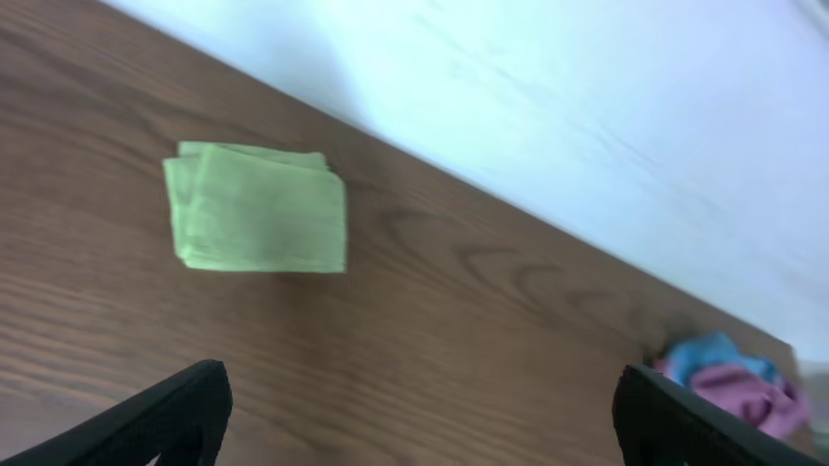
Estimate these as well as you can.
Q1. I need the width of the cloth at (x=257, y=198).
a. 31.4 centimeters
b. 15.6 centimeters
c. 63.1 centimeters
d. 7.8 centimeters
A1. b.

